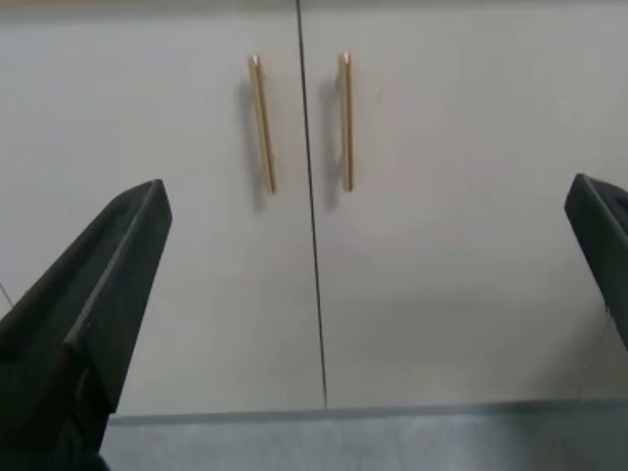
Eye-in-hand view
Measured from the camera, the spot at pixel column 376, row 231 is 63 cm away.
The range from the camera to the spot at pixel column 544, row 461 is 89 cm.
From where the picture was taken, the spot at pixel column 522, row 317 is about 73 cm away.
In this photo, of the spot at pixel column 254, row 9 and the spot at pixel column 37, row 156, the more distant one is the spot at pixel column 37, row 156.
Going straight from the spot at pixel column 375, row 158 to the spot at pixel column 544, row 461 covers 65 cm.
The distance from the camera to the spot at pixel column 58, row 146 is 55 cm.
